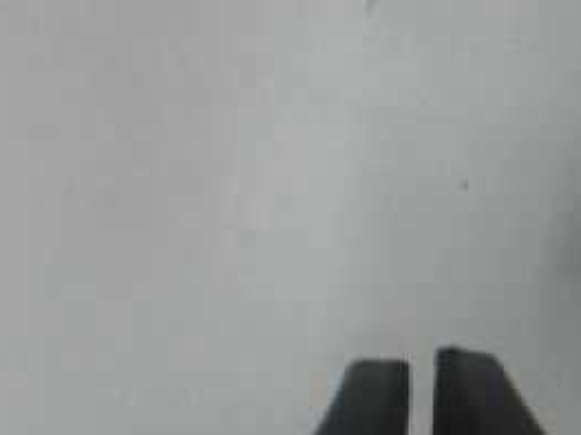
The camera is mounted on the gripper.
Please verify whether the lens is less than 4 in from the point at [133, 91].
no
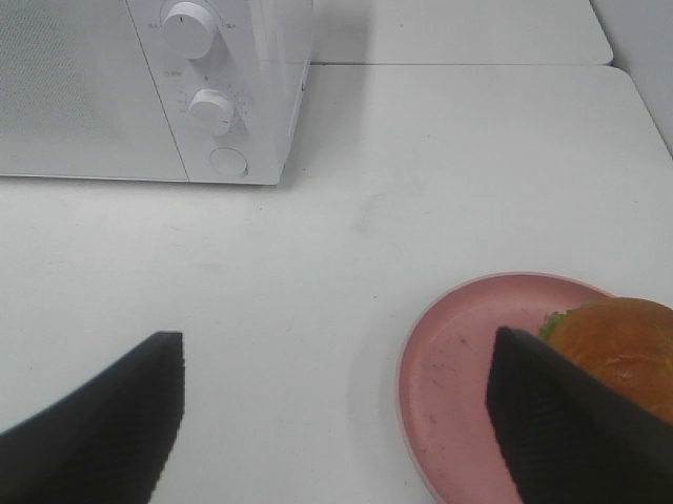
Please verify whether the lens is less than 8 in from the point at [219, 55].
no
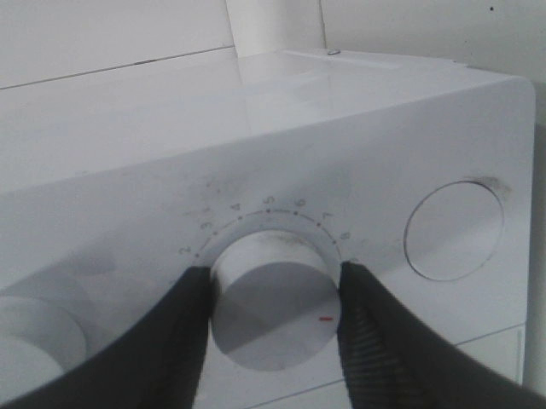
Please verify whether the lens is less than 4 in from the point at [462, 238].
no
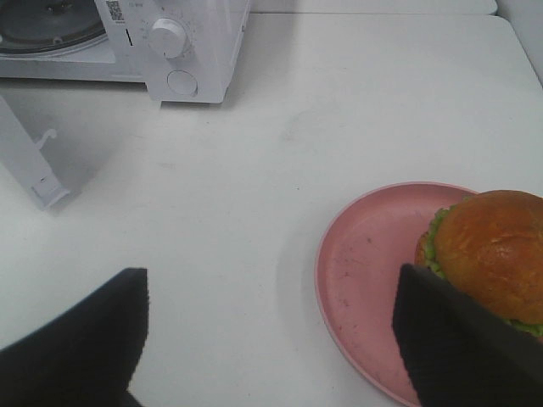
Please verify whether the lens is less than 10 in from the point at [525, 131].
no
